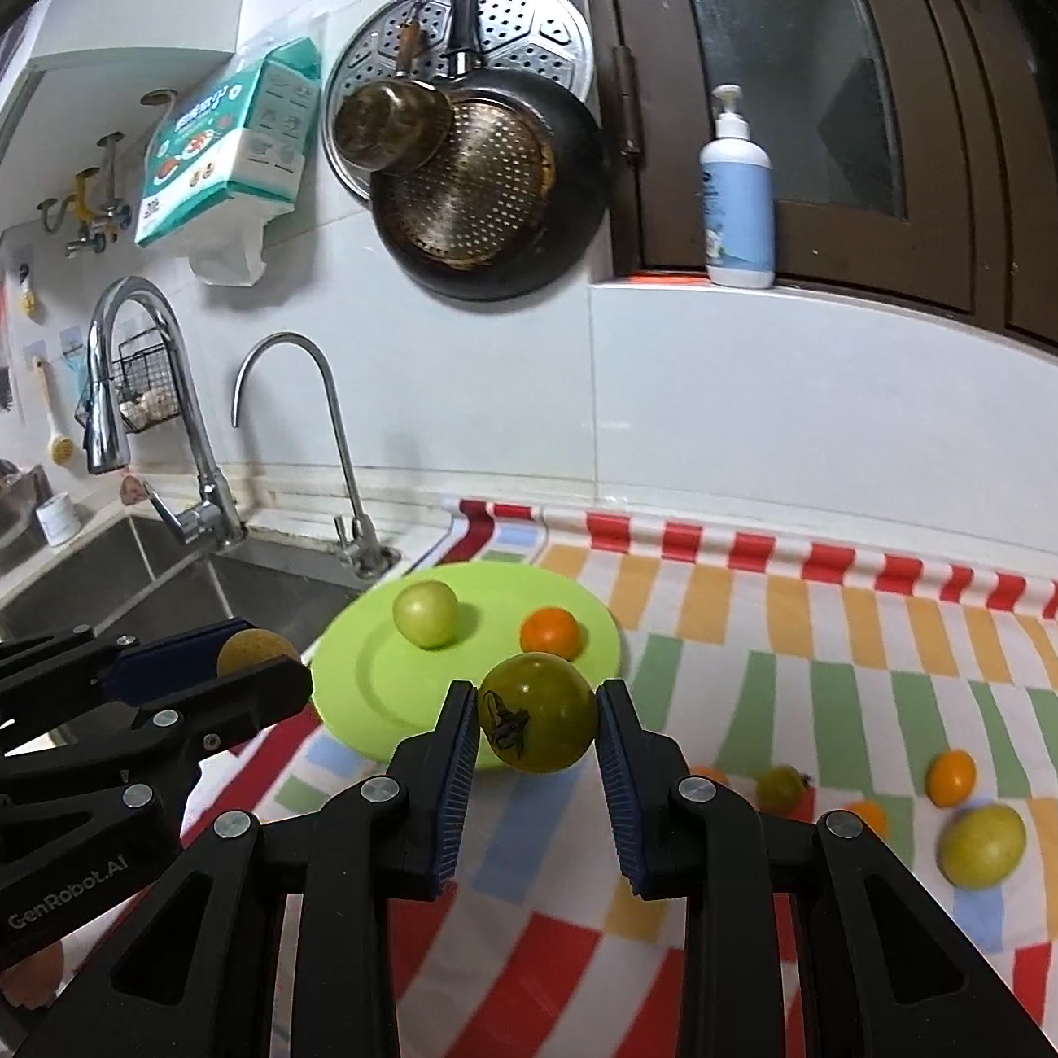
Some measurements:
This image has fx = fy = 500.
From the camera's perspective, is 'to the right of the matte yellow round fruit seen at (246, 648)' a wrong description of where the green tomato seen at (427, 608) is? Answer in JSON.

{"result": "no"}

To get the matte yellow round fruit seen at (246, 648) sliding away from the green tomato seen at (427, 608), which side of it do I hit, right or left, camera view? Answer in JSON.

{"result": "right"}

